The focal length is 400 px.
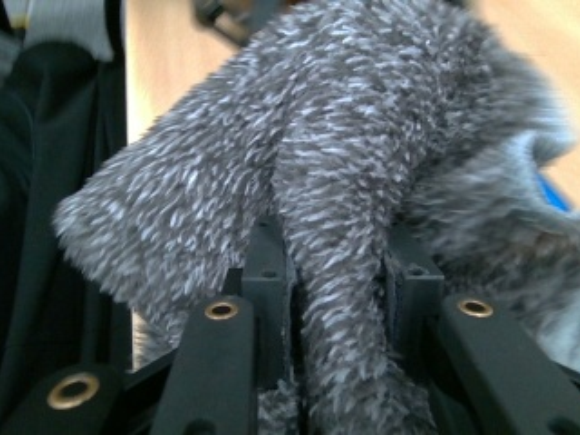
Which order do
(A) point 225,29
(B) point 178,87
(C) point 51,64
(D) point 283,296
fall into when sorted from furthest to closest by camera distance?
(C) point 51,64 > (B) point 178,87 > (A) point 225,29 > (D) point 283,296

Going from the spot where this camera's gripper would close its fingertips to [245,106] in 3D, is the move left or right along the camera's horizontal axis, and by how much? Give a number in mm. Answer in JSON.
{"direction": "left", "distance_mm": 20}

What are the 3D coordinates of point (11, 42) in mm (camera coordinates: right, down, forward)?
(-203, -128, 286)

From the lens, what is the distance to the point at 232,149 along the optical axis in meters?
0.091

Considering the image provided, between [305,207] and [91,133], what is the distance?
0.652 feet

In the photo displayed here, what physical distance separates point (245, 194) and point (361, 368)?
1.76 inches

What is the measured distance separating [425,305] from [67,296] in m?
0.173

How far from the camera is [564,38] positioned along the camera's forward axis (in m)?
0.198

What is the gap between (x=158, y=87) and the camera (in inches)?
7.58

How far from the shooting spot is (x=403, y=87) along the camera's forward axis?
0.277ft

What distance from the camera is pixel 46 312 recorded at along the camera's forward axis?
177 mm

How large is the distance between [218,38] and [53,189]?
11.6cm

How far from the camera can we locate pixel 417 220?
0.090 meters

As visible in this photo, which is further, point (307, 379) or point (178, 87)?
point (178, 87)

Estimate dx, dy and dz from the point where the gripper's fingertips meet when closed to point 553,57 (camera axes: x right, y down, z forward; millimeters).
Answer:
(121, -86, 80)

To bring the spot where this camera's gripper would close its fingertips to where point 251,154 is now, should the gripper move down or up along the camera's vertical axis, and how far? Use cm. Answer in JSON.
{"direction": "up", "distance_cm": 2.1}

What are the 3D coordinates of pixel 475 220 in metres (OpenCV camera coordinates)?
(0.041, 0.001, 0.087)

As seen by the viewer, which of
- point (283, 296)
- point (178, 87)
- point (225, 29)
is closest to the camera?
point (283, 296)

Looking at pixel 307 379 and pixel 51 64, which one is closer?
pixel 307 379

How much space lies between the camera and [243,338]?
0.199 ft

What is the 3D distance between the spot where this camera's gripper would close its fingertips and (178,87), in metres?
0.124

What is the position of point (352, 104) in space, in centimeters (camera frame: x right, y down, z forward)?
(1.3, -2.4, 8.4)

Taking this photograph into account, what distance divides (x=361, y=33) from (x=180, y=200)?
5.5cm

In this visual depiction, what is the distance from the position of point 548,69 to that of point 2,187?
0.275m

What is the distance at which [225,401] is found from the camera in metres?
0.049

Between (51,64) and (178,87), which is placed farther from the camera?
(51,64)

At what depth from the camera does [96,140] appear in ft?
0.762
